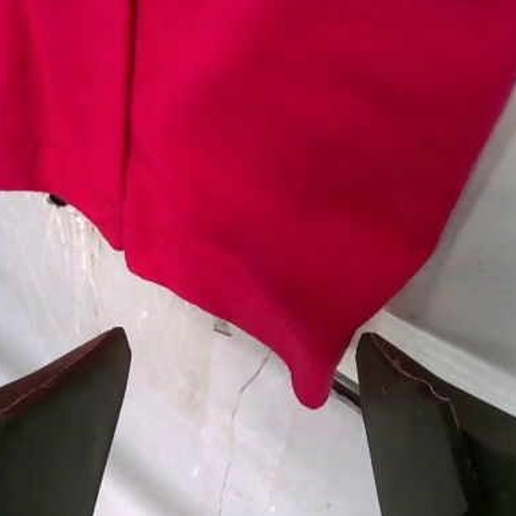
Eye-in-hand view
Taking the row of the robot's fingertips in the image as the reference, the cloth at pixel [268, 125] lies above it.
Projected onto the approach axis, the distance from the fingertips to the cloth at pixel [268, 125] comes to 4 centimetres.
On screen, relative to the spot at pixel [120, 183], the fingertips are lower.
